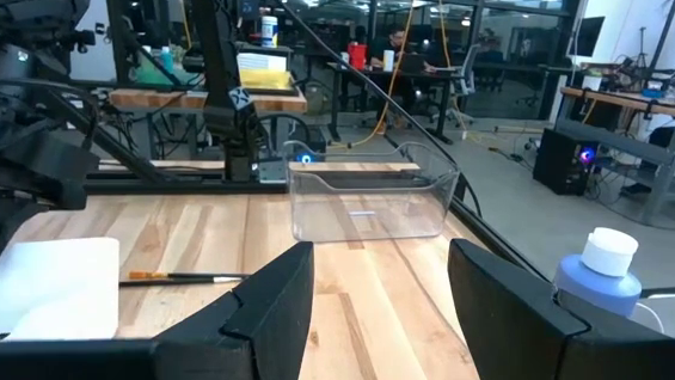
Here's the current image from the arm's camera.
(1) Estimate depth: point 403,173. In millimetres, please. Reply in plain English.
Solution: Looking through the camera, point 403,173 is about 833 mm away.
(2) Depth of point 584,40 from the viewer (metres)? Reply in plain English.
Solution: From the lens, point 584,40 is about 3.698 m away.
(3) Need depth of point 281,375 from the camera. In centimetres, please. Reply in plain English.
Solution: The range from the camera to point 281,375 is 7.5 cm.
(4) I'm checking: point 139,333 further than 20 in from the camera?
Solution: No
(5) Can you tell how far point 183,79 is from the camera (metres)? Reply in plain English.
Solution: The range from the camera to point 183,79 is 1.789 m.
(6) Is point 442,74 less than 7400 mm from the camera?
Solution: Yes
